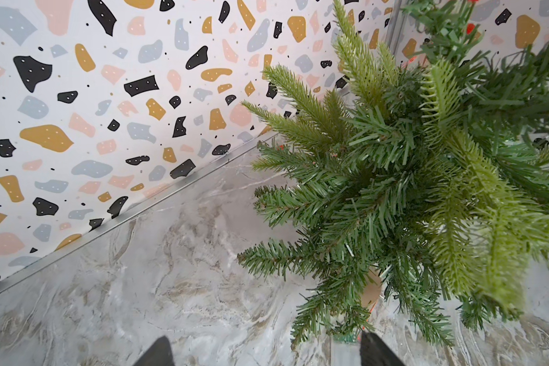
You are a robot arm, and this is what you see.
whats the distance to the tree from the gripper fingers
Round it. Approx. 15 cm.
